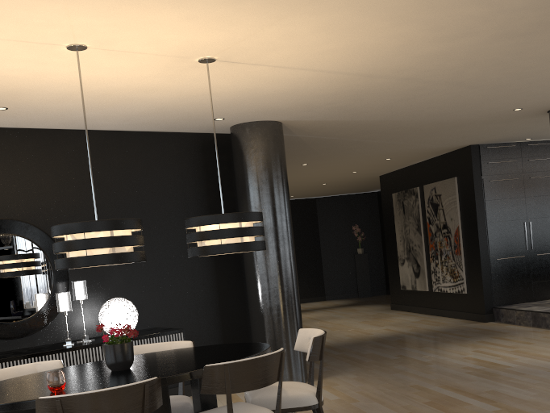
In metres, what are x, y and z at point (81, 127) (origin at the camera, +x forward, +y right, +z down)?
(6.89, -1.81, -0.72)

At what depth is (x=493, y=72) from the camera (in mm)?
6150

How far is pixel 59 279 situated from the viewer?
6.62 metres

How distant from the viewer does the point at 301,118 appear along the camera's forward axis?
7.44 meters

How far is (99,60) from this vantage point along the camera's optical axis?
189 inches

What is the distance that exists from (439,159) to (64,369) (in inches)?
338

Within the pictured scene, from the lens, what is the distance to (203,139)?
773 cm

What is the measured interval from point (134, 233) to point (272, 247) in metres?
1.39

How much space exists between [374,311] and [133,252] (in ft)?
34.8

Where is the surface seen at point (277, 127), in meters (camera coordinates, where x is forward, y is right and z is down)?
(7.47, 0.03, -0.81)

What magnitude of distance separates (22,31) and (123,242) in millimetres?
1267

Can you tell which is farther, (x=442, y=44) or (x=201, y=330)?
(x=201, y=330)

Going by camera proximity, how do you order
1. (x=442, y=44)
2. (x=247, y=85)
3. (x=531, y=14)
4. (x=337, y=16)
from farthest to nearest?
(x=247, y=85), (x=442, y=44), (x=531, y=14), (x=337, y=16)

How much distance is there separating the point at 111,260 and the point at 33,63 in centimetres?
146

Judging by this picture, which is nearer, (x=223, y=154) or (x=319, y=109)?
(x=319, y=109)

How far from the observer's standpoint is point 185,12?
403cm

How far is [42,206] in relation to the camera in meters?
6.65

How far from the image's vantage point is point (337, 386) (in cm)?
694

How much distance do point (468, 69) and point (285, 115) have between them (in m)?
1.96

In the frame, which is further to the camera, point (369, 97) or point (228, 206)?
point (228, 206)

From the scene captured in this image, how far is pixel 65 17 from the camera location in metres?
3.95

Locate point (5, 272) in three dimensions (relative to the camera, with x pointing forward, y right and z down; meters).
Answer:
(6.37, -2.37, 0.59)

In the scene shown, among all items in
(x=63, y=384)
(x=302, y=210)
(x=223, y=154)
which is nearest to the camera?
(x=63, y=384)
